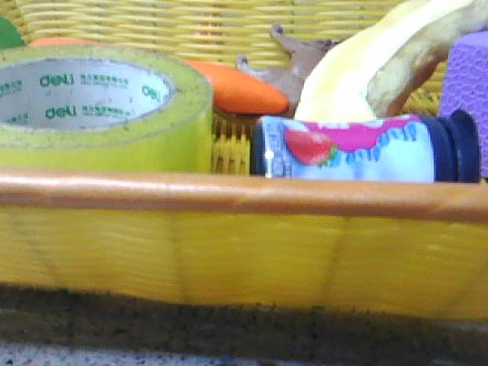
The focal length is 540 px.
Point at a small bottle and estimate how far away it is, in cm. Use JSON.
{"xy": [417, 149], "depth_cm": 19.1}
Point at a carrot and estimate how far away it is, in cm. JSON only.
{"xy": [242, 93], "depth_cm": 29.0}
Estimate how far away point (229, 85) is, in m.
0.29
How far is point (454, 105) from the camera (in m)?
0.26
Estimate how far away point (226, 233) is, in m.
0.14
